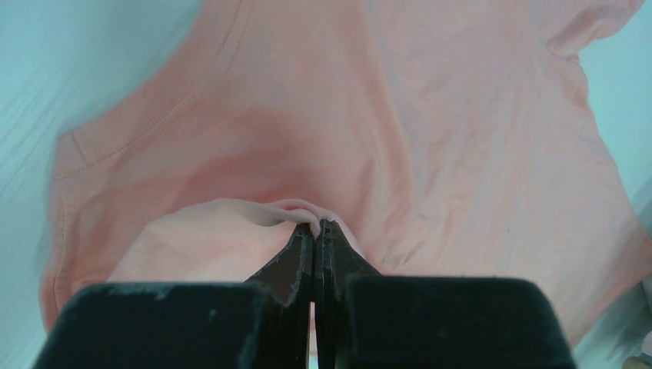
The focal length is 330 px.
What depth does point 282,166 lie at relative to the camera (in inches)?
8.99

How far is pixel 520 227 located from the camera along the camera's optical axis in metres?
0.35

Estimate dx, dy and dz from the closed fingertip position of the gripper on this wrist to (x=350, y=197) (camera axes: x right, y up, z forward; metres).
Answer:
(0.022, 0.008, 0.107)

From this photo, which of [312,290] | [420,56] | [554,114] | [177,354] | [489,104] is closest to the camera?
[177,354]

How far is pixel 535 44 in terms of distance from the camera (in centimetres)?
27.1

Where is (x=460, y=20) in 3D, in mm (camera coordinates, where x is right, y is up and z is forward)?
(98, 120, 239)

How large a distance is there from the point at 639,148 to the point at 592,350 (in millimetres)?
348

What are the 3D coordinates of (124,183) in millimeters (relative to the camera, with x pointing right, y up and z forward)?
(-120, 1, 196)

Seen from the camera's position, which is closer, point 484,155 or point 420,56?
point 420,56

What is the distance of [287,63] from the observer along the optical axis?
20.6cm

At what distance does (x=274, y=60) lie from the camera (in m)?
0.20

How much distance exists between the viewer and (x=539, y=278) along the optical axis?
395 mm

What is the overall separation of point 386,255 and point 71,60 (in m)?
0.25

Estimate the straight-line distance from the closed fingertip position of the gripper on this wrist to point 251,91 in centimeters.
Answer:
10.3

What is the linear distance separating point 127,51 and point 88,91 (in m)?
0.03

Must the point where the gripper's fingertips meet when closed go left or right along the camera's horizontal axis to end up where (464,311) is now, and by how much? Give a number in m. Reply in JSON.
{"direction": "right", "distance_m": 0.017}

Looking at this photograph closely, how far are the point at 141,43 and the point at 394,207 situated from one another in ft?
0.68

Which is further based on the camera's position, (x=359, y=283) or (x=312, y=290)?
(x=312, y=290)

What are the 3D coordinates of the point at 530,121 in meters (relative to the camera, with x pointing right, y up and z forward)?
(0.186, 0.057, 0.299)

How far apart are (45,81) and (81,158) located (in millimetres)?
42

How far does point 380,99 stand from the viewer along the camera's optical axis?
23.8 cm

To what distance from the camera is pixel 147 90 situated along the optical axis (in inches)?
7.26

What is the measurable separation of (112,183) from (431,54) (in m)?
0.23

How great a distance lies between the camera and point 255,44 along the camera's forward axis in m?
0.20

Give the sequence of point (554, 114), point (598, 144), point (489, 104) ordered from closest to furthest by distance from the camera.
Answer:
point (489, 104) < point (554, 114) < point (598, 144)

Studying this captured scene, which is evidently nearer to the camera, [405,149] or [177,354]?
[177,354]

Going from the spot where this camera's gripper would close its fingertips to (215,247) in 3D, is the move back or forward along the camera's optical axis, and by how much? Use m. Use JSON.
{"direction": "forward", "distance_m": 0.063}
